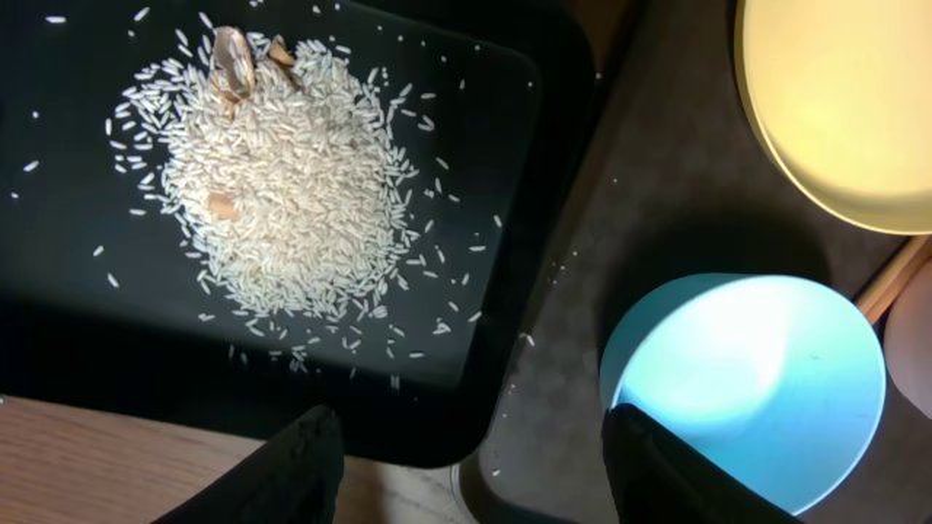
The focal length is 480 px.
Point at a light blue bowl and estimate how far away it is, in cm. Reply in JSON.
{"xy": [743, 357], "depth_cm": 24.0}
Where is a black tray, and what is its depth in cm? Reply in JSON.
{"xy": [111, 350], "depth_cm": 21.2}
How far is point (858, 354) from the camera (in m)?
0.200
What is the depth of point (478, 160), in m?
0.208
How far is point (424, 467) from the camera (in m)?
0.194
